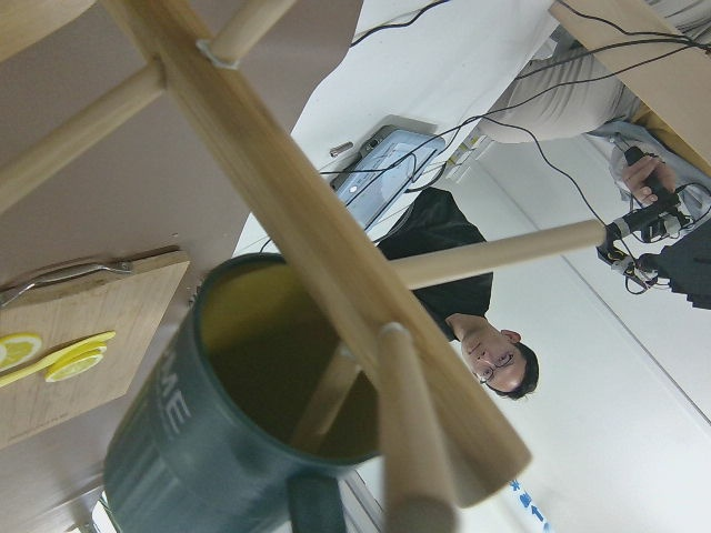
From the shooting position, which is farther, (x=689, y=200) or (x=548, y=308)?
(x=548, y=308)

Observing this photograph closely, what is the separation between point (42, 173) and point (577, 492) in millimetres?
2976

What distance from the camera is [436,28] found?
696mm

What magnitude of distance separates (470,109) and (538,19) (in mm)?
198

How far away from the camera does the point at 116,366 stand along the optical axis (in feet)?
2.100

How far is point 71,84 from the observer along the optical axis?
301 mm

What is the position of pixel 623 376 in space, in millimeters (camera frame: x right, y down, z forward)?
(1197, 481, 2308)

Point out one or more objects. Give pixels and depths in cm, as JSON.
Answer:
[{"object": "cup", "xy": [211, 445], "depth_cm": 13.1}, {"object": "rack post", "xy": [300, 211], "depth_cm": 15.1}]

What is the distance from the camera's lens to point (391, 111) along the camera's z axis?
810mm

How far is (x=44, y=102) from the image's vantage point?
299 mm

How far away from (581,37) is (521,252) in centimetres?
82.6

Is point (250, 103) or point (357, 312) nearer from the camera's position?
point (357, 312)

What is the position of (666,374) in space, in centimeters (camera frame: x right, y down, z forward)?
(131.8, 44.8, 219.2)

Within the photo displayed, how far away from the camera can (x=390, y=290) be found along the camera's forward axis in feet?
0.469

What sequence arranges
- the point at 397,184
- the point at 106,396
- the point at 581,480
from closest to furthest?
the point at 106,396 → the point at 397,184 → the point at 581,480

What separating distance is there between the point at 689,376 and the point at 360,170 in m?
1.980

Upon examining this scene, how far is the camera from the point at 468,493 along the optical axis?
132mm

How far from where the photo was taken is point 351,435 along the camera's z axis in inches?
6.58
